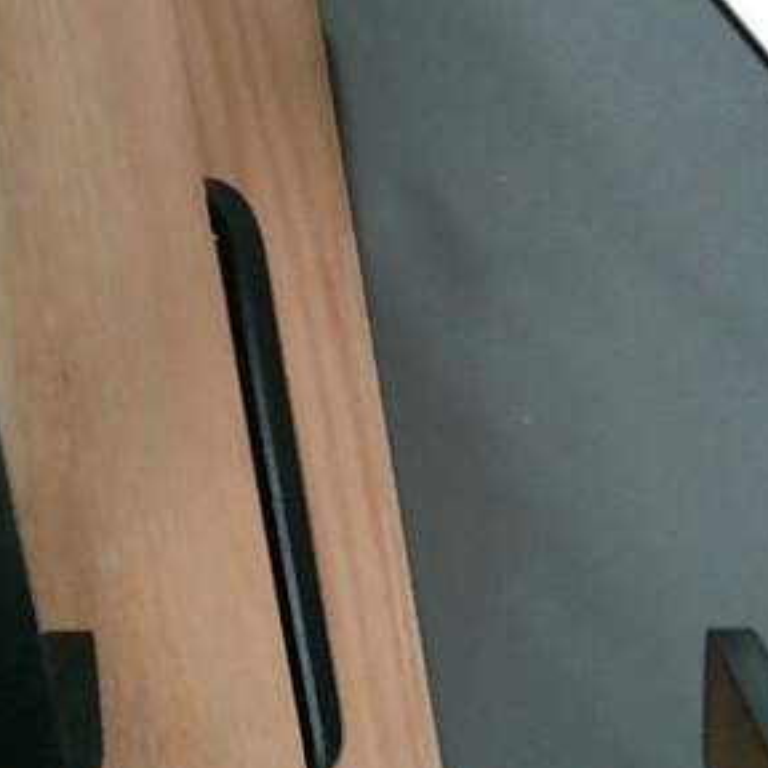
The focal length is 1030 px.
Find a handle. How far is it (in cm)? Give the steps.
Location: (244, 268)
Endpoints: (229, 184), (331, 767)
Apparent size = sqrt((331 - 229)**2 + (767 - 184)**2) = 592 px
Actual size ~ 15.7 cm
Distance = focal length * actual size / apparent size = 1030 * 15.7 / 592 = 27.3 cm
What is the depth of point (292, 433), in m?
0.27
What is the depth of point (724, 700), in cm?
12.6
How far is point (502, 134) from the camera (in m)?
0.36
